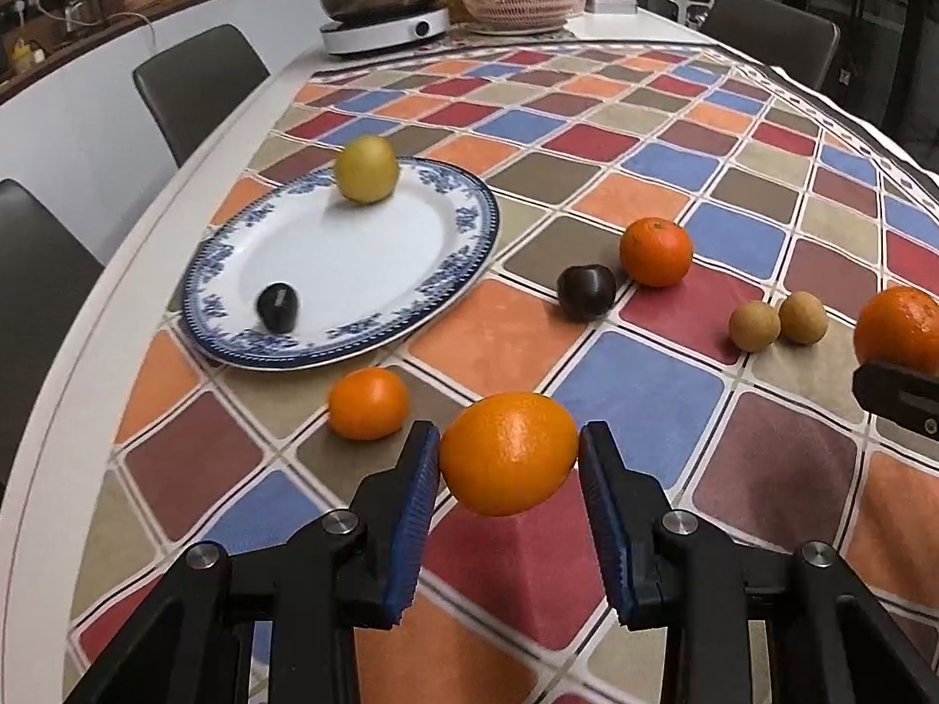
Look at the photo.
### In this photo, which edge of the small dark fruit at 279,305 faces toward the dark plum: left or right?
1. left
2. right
2.

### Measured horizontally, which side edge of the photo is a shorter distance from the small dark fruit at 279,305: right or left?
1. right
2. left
2.

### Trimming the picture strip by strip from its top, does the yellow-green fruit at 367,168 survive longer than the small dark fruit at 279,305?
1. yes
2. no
2.

